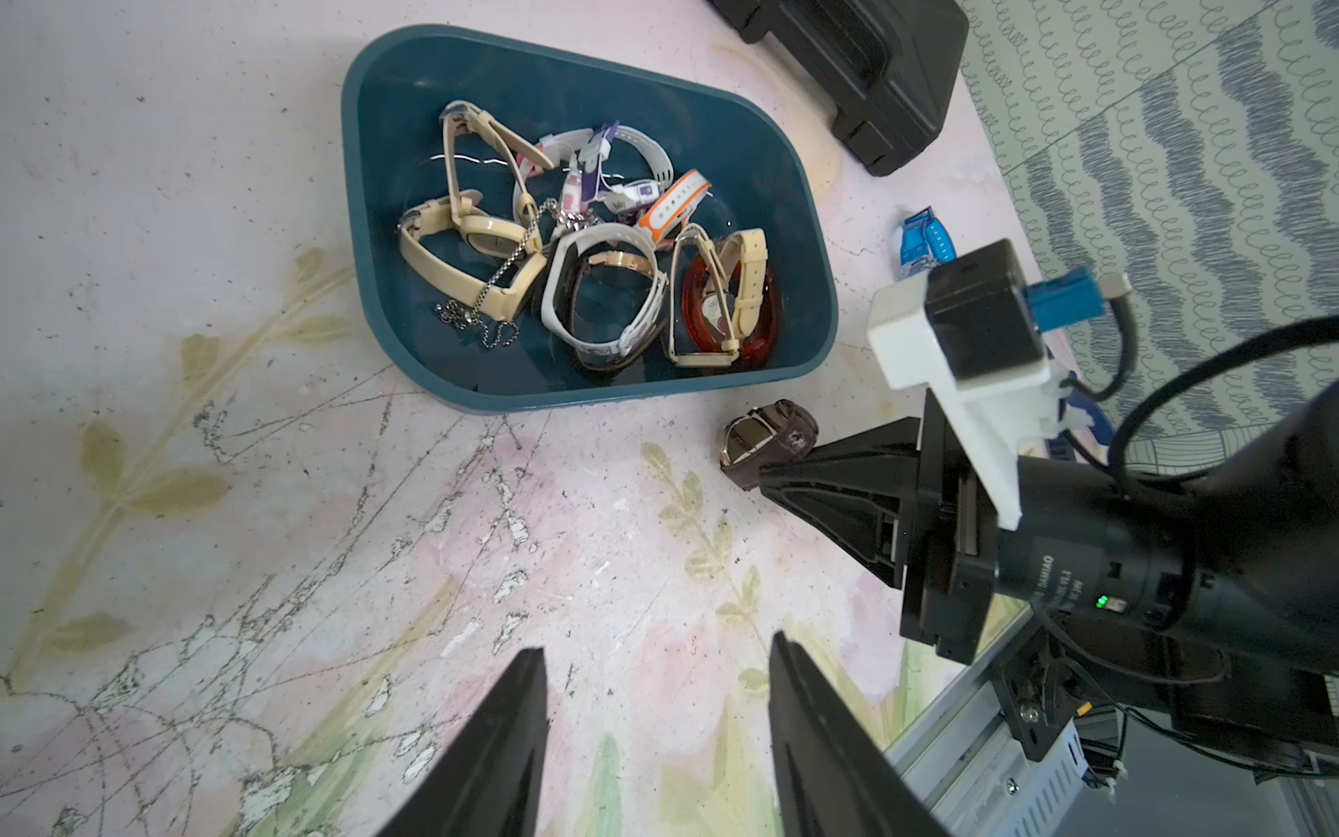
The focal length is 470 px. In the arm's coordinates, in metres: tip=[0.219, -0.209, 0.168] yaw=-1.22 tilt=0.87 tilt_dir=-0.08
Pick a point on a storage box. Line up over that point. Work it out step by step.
Storage box: at (363, 217)
Spot straight below the gripper: (520, 608)
Error right in the picture: about -0.080 m
Error up in the picture: about 0.134 m
Picture right, in the arm's axes = (cos(yaw), sin(yaw)) = (cos(-1.22), sin(-1.22)) = (0.344, -0.939)
Picture up, in the arm's axes = (-sin(yaw), cos(yaw)) = (0.939, 0.344)
Move = error right * picture right + error up * picture up = -0.080 * (0.344, -0.939) + 0.134 * (0.939, 0.344) = (0.098, 0.121) m
New position = tip + move = (0.219, -0.209) + (0.098, 0.121) = (0.317, -0.088) m
Length of the move = sqrt(0.098^2 + 0.121^2) = 0.156 m
Lined up to begin with (within 0.02 m)? 0.156 >= 0.02, so no
